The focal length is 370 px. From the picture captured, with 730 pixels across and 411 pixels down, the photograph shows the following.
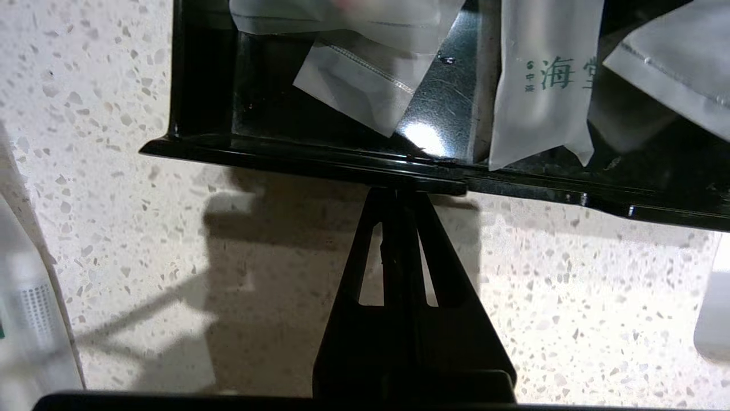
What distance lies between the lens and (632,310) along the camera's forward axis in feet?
0.550

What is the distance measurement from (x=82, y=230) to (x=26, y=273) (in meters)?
0.025

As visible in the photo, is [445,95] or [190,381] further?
[190,381]

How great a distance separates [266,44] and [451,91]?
0.231 ft

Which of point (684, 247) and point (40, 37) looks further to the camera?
point (684, 247)

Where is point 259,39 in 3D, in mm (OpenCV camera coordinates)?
(-39, -62, 135)

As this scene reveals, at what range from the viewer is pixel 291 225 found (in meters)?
0.157

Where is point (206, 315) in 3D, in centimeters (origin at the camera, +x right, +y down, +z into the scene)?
(-7.0, 4.7, 16.4)

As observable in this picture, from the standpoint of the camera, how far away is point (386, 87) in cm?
13.1

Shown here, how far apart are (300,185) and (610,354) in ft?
0.532

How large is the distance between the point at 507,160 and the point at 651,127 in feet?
0.216

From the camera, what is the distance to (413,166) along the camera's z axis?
13.7cm

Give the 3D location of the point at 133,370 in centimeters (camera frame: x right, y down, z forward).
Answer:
(-10.6, 7.4, 16.8)

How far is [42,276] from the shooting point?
151 mm

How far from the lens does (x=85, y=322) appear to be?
0.163 m

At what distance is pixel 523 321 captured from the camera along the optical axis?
16.8 cm

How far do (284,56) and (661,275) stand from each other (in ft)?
0.612

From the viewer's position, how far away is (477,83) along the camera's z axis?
0.135 m

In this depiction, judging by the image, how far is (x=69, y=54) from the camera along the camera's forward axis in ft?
0.465

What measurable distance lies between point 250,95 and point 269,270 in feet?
0.237

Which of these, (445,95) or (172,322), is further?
(172,322)
